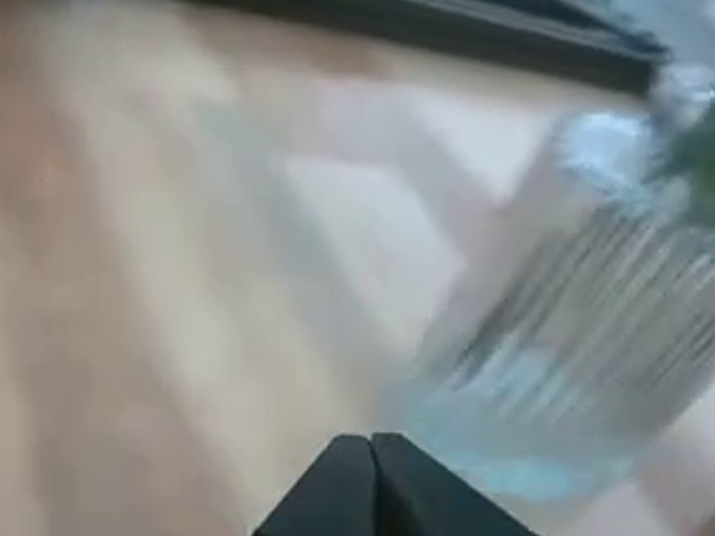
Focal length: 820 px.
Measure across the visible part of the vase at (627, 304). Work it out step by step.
True span ≈ 5.2 cm
Endpoints: (515, 197), (708, 381)
Span in pixels = √((708 - 515)² + (381 - 197)²) = 267 px
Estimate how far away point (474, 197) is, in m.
0.27
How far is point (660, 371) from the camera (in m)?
0.15
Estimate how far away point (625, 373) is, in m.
0.15
